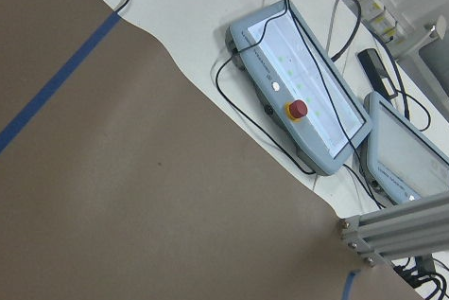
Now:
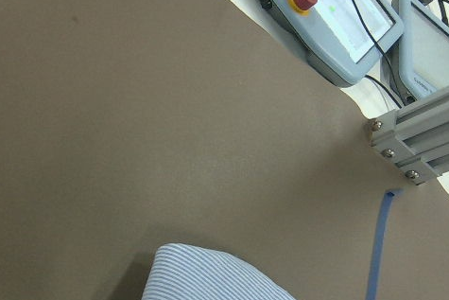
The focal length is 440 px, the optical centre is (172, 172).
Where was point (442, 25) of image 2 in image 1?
[404, 119]
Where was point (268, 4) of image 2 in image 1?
[270, 111]
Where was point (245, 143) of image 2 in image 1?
[258, 241]
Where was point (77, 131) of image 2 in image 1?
[162, 240]
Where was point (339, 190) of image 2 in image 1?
[318, 272]
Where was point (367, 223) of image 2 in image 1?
[335, 296]
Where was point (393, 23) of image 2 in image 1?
[364, 121]
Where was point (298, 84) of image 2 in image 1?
[293, 195]
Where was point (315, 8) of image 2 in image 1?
[305, 116]
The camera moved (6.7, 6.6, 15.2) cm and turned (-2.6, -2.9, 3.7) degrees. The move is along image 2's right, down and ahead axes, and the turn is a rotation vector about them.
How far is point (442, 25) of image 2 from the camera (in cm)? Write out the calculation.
Match in image 1: (404, 119)
Lens distortion: small
Corrected for the turn = (404, 119) rotated by (2.6, 2.9, -3.7) degrees = (430, 81)
Parallax in y = 81 - 25 = 56 px
Pixels from centre = 81 - 172 = -91 px
Depth = (focal length · move down - pixels from centre · move ahead) / parallax = (440 · 6.6 - (-91) · 15.2) / 56 = (2904 - (-1383.2)) / 56 = 4287.2 / 56 = 76.6 cm
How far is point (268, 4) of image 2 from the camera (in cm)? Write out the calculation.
Match in image 1: (270, 111)
Lens distortion: small
Corrected for the turn = (270, 111) rotated by (2.6, 2.9, -3.7) degrees = (290, 83)
Parallax in y = 83 - 4 = 79 px
Pixels from centre = 83 - 172 = -89 px
Depth = (focal length · move down - pixels from centre · move ahead) / parallax = (440 · 6.6 - (-89) · 15.2) / 79 = (2904 - (-1352.8)) / 79 = 4256.8 / 79 = 53.9 cm
